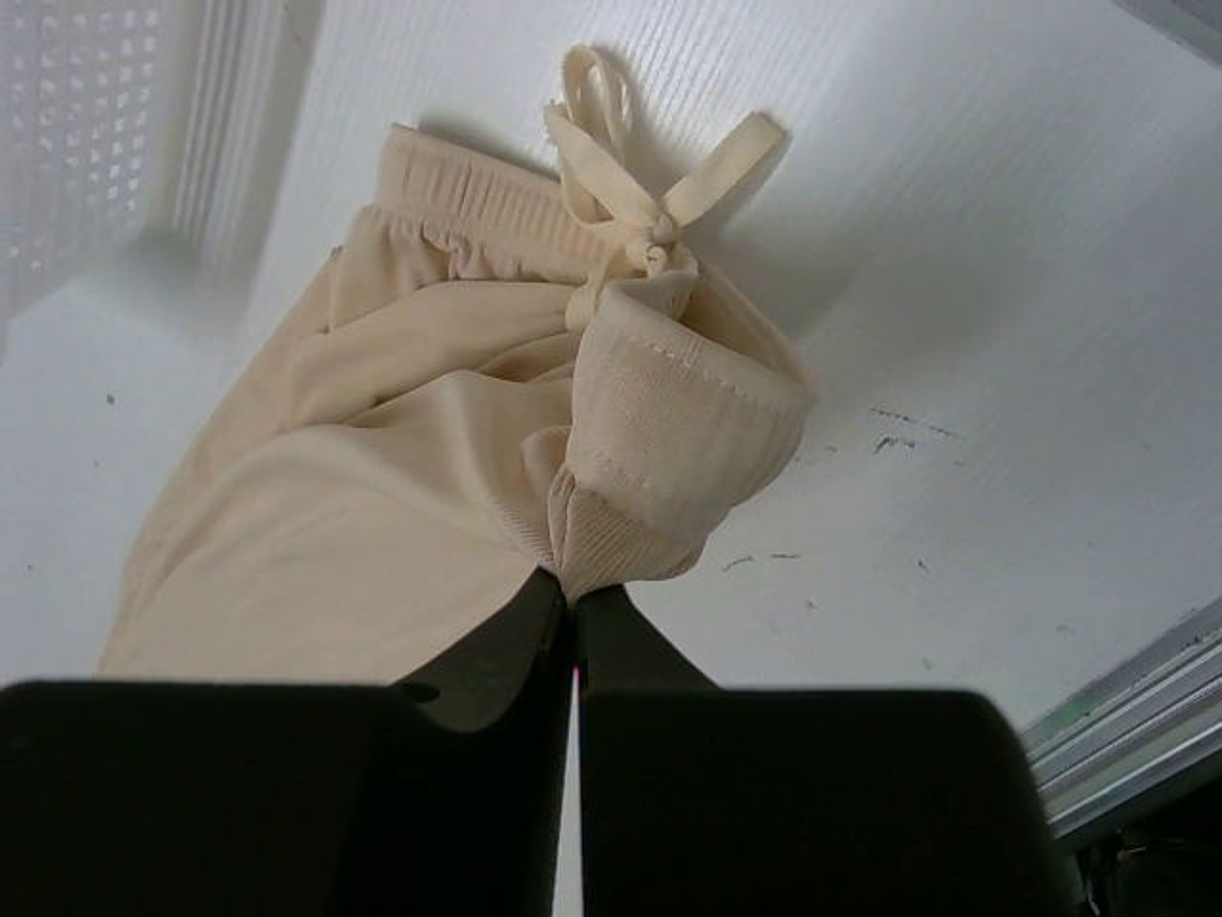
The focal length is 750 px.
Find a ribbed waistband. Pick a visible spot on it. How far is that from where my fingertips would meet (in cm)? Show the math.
Where the fingertips would meet: pixel (579, 553), depth: about 14.9 cm
Ribbed waistband: pixel (451, 190), depth: about 29.0 cm
Ahead = object depth - fingertip depth = 29.0 - 14.9 = 14.1 cm
Right of the fingertips: about -5.6 cm
Down from the fingertips: about -12.6 cm
Straight-line distance = sqrt(ahead^2 + right^2 + down^2) = sqrt(14.1^2 + (-5.6)^2 + (-12.6)^2) = 19.7 cm
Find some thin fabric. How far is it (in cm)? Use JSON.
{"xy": [478, 411], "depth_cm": 26.1}
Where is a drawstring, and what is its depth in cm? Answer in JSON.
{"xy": [638, 228], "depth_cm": 26.3}
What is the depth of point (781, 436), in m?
0.14
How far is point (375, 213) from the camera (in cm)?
29.9
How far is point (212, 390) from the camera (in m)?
0.40
